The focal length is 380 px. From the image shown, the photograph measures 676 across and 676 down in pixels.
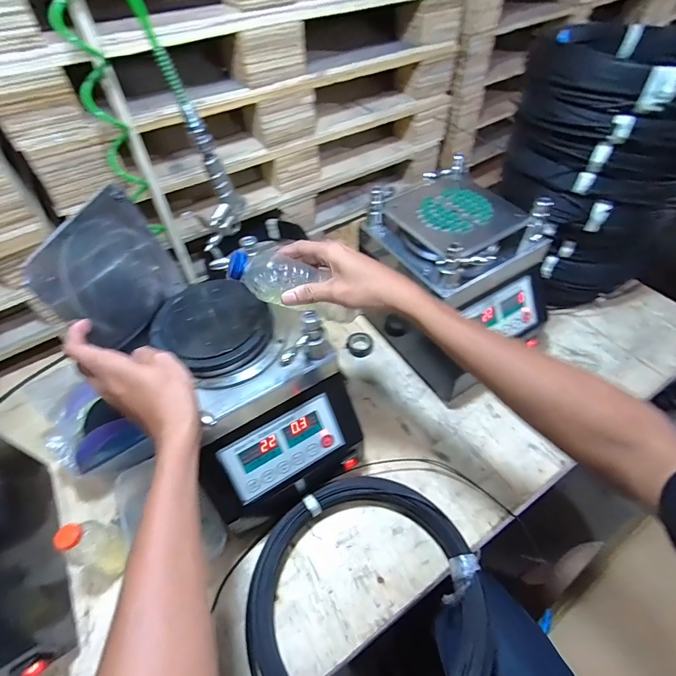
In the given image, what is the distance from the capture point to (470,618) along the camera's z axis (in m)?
0.472

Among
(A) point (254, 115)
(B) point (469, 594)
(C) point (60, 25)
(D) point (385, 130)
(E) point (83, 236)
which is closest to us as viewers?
(E) point (83, 236)

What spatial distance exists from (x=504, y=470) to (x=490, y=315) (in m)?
0.252

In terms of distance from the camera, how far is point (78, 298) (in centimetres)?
41.1

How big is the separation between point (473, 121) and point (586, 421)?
3.848 ft

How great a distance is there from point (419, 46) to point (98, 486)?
118.5 cm

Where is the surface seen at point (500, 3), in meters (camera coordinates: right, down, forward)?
(0.418, -0.860, 0.982)

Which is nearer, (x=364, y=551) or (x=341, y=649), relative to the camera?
(x=341, y=649)

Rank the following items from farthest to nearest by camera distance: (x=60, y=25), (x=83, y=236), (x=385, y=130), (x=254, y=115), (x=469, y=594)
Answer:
(x=385, y=130), (x=254, y=115), (x=60, y=25), (x=469, y=594), (x=83, y=236)

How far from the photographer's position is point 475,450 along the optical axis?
2.100ft

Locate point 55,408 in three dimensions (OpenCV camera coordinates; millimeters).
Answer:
(-451, 113, 608)

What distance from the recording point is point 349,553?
0.552 meters

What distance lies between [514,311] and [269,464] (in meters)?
0.459

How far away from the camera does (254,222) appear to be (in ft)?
3.439

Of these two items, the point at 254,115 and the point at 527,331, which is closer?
the point at 527,331

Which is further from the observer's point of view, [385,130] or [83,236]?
[385,130]

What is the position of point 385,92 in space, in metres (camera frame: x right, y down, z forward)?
(0.133, -0.688, 1.067)

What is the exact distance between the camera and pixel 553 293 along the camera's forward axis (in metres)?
0.772

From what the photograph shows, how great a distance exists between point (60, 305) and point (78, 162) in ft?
1.549

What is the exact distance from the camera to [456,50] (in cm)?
100.2

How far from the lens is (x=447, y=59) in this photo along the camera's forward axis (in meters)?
1.018

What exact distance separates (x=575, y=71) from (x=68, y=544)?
89.2 cm

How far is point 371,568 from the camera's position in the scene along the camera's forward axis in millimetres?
539
